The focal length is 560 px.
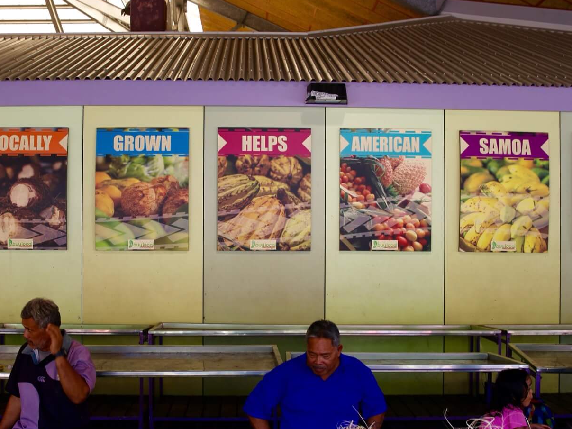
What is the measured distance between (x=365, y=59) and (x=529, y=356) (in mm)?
3645

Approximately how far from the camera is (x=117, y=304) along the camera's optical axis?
6054 millimetres

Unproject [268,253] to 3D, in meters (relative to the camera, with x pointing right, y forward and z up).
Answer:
(-0.20, 6.16, -0.44)

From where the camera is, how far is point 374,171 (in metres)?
6.28

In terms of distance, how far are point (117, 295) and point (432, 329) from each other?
3393mm

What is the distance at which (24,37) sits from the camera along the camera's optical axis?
7.75 m

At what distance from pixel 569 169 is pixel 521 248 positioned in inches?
40.6

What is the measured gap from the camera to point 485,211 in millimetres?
6347

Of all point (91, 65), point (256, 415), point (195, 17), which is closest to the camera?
point (256, 415)

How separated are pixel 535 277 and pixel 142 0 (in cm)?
644

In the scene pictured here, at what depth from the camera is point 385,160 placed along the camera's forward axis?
630 centimetres

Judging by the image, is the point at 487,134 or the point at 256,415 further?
the point at 487,134

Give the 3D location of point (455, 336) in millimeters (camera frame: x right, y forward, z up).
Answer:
(1895, 6351, -1381)

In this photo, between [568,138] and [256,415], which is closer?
[256,415]

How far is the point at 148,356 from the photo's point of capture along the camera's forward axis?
4.99 meters

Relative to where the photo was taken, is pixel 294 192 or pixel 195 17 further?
pixel 195 17

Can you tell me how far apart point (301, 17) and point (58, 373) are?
9838mm

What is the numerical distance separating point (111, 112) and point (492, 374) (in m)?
5.07

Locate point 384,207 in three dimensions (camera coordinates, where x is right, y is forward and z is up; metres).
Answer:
(1.08, 6.26, 0.07)

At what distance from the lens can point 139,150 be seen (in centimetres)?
616

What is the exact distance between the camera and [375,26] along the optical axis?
821 centimetres

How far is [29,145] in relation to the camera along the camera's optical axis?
20.0 feet

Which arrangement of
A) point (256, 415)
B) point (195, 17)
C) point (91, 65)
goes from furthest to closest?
point (195, 17)
point (91, 65)
point (256, 415)
